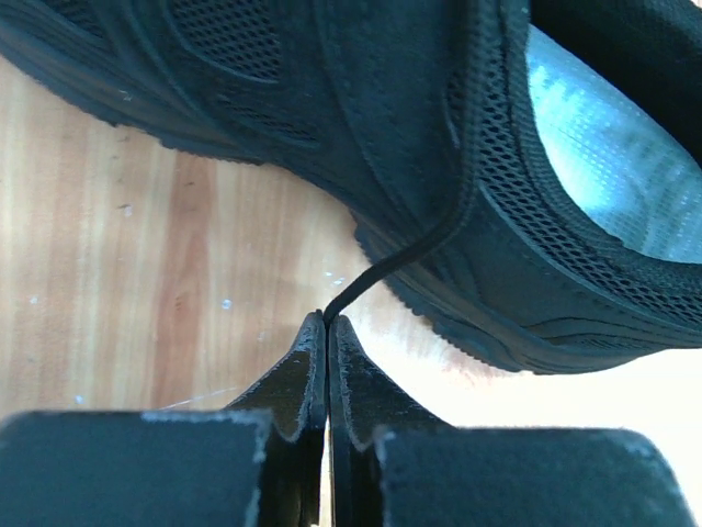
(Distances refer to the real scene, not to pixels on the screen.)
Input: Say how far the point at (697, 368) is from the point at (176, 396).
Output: The straight-line distance between the point at (697, 368) and the point at (176, 396) is 21.3 cm.
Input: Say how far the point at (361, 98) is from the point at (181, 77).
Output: The straight-line distance between the point at (361, 98) and the point at (181, 77) is 4.1 cm.
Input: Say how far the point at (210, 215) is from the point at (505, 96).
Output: The straight-line distance between the point at (210, 215) and the point at (505, 96) is 11.1 cm.
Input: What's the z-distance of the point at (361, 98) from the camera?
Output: The image puts the point at (361, 98) at a depth of 8.3 cm.
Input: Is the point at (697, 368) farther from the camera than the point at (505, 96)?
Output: yes
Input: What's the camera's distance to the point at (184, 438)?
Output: The distance between the lens and the point at (184, 438) is 3.3 cm.
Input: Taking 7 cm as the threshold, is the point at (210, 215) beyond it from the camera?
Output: yes
